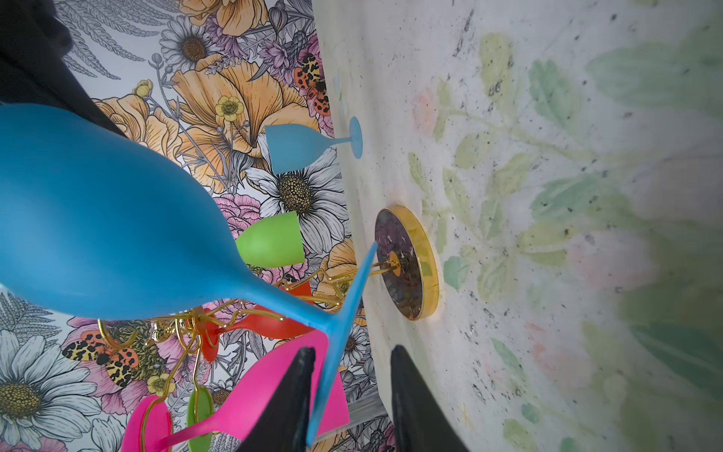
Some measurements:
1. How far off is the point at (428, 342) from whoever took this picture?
around 0.364 meters
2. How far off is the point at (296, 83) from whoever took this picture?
around 0.674 meters
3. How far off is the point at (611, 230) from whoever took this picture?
around 0.132 meters
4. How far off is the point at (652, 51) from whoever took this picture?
around 0.107 meters
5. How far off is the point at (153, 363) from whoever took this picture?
around 0.640 meters
